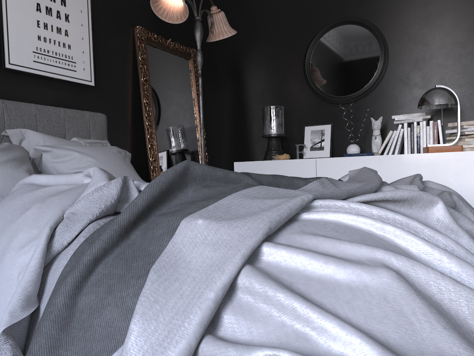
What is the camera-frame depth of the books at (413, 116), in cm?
399.3
